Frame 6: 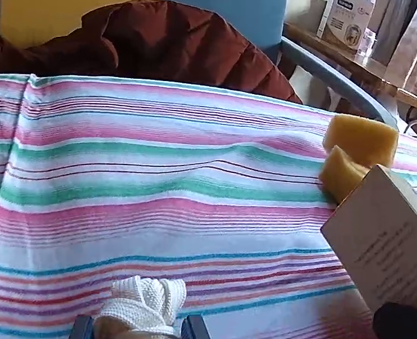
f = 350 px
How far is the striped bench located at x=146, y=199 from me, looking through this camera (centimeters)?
18.9 centimeters
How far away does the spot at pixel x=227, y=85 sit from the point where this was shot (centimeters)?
53.5 centimeters
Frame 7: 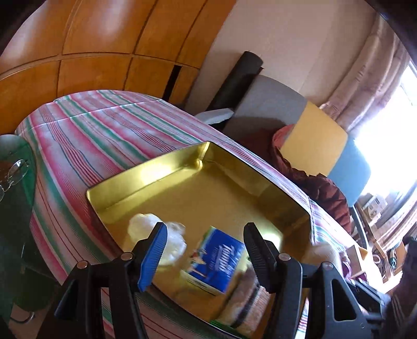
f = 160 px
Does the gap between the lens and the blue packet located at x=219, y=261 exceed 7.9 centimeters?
Yes
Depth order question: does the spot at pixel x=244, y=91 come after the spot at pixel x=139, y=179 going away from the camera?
Yes
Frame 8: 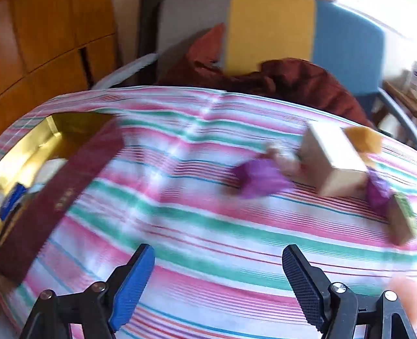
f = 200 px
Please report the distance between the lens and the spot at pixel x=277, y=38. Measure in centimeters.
69.6 centimeters
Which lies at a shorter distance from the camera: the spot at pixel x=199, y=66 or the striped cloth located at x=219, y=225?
The striped cloth located at x=219, y=225
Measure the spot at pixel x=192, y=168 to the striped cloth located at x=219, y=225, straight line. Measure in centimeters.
8.7 centimeters
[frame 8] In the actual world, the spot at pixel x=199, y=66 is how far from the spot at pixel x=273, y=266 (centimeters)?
68.1 centimeters
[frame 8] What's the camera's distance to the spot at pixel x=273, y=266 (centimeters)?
15.6 centimeters
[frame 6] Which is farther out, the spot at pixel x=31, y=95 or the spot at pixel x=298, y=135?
The spot at pixel x=298, y=135
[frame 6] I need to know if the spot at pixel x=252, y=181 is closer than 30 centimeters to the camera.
Yes
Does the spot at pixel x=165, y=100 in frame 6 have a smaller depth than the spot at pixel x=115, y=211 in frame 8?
No
